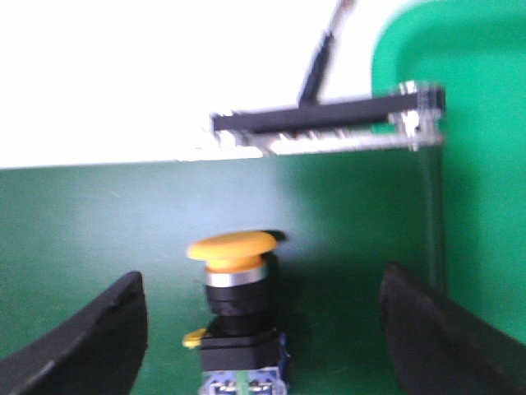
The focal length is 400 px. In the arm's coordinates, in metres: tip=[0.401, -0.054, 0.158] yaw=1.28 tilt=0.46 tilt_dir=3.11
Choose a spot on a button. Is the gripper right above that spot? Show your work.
Button: pixel (238, 317)
Going straight down, the gripper lands at: (289, 268)
Error right in the image ≈ -0.020 m
Error up in the image ≈ -0.017 m
Image right, in the arm's axes = (cos(yaw), sin(yaw)) = (cos(1.28), sin(1.28)) = (0.287, 0.958)
Image up, in the arm's axes = (-sin(yaw), cos(yaw)) = (-0.958, 0.287)
Move = error right × image right + error up × image up = -0.020 × (0.287, 0.958) + (-0.017) × (-0.958, 0.287) = (0.011, -0.024) m
Goal = tip + move = (0.401, -0.054) + (0.011, -0.024) = (0.412, -0.078) m
Distance to move = √(0.011² + (-0.024)²) = 0.026 m
Lined up (within 0.02 m)? 0.026 ≥ 0.02, so no
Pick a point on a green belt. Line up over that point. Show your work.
Green belt: pixel (99, 222)
Going straight down, the gripper lands at: (289, 268)
Error right in the image ≈ -0.093 m
Error up in the image ≈ 0.023 m
Image right, in the arm's axes = (cos(yaw), sin(yaw)) = (cos(1.28), sin(1.28)) = (0.287, 0.958)
Image up, in the arm's axes = (-sin(yaw), cos(yaw)) = (-0.958, 0.287)
Move = error right × image right + error up × image up = -0.093 × (0.287, 0.958) + 0.023 × (-0.958, 0.287) = (-0.049, -0.082) m
Goal = tip + move = (0.401, -0.054) + (-0.049, -0.082) = (0.352, -0.136) m
Distance to move = √((-0.049)² + (-0.082)²) = 0.096 m
Lined up before moving (within 0.02 m)? 0.096 ≥ 0.02, so no
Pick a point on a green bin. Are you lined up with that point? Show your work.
Green bin: pixel (477, 99)
Going straight down, the gripper lands at: (289, 268)
Error right in the image ≈ 0.108 m
Error up in the image ≈ 0.091 m
Image right, in the arm's axes = (cos(yaw), sin(yaw)) = (cos(1.28), sin(1.28)) = (0.287, 0.958)
Image up, in the arm's axes = (-sin(yaw), cos(yaw)) = (-0.958, 0.287)
Move = error right × image right + error up × image up = 0.108 × (0.287, 0.958) + 0.091 × (-0.958, 0.287) = (-0.056, 0.130) m
Goal = tip + move = (0.401, -0.054) + (-0.056, 0.130) = (0.345, 0.076) m
Distance to move = √((-0.056)² + 0.130²) = 0.142 m
Lined up (within 0.02 m)? 0.142 ≥ 0.02, so no
